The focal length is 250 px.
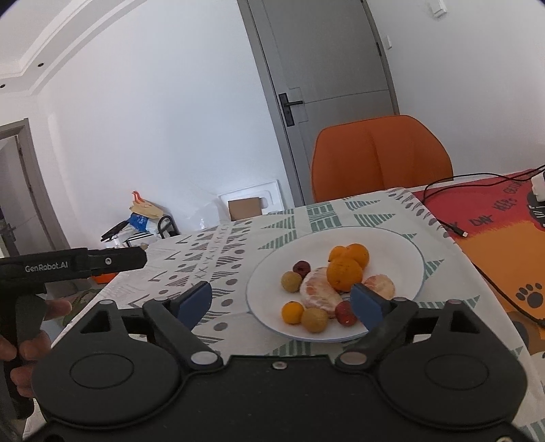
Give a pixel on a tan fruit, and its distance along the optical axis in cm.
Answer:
[291,281], 30.8 cm

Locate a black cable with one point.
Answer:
(453, 231)

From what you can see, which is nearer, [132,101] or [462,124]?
[462,124]

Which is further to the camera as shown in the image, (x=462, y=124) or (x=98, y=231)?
(x=98, y=231)

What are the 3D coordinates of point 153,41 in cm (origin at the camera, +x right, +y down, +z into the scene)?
(-97.7, -142.4, 140.8)

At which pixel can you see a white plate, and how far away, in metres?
(391,248), 0.299 metres

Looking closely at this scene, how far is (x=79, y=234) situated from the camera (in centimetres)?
212.3

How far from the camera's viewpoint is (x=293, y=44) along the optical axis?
4.592 feet

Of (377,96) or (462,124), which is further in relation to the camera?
(377,96)

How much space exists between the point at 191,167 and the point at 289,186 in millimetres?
749

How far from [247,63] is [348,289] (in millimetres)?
1711

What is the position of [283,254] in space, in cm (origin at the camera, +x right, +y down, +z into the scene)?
(0.6, 4.1, 35.5)

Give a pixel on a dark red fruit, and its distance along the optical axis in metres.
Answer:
(301, 268), 0.326 metres

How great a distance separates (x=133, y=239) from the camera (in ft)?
6.223

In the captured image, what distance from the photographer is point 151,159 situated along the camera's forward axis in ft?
5.930

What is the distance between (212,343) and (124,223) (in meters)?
2.083

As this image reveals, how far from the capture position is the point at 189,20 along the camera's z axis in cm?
133.9

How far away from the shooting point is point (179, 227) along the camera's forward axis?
2015mm

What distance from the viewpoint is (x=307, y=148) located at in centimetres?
169.2

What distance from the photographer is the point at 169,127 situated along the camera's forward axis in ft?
5.571

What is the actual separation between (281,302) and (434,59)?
1.244 meters
